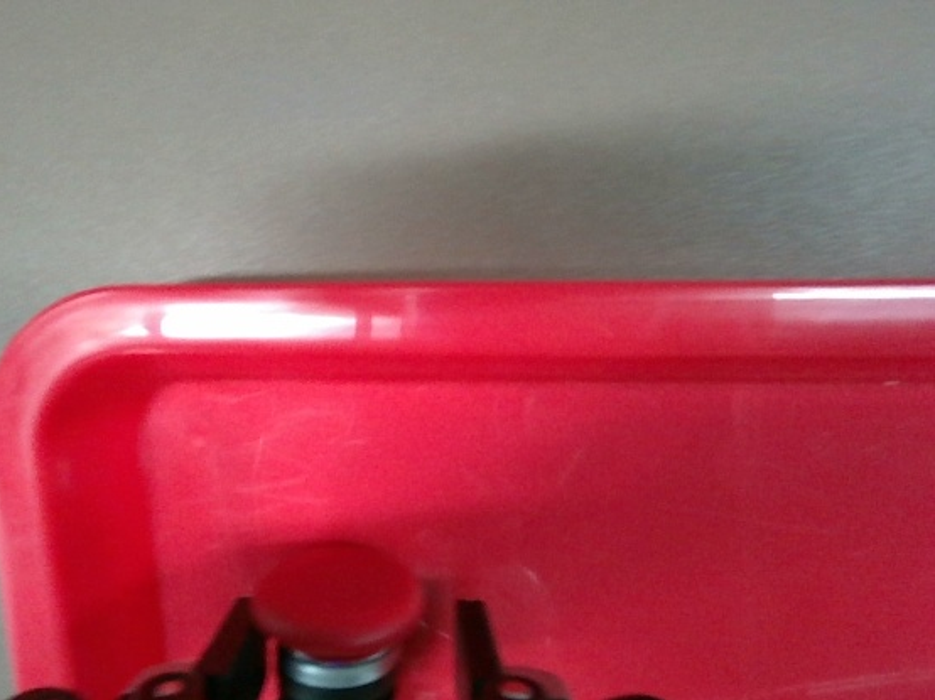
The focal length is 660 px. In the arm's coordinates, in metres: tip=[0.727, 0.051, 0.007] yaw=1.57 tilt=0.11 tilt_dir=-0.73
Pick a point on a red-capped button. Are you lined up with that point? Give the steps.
Red-capped button: at (336, 599)
Spot straight below the gripper: (359, 659)
Gap right in the picture ≈ -0.001 m
Gap up in the picture ≈ 0.026 m
Picture right, in the arm's axes = (cos(yaw), sin(yaw)) = (cos(1.57), sin(1.57)) = (0.001, 1.000)
Picture up, in the arm's axes = (-sin(yaw), cos(yaw)) = (-1.000, 0.001)
Move = gap right · picture right + gap up · picture up = -0.001 · (0.001, 1.000) + 0.026 · (-1.000, 0.001) = (-0.026, -0.001) m
New position = tip + move = (0.727, 0.051) + (-0.026, -0.001) = (0.701, 0.050) m
Length of the move = √((-0.026)² + (-0.001)²) = 0.026 m
Lined up (within 0.02 m)? 0.026 ≥ 0.02, so no
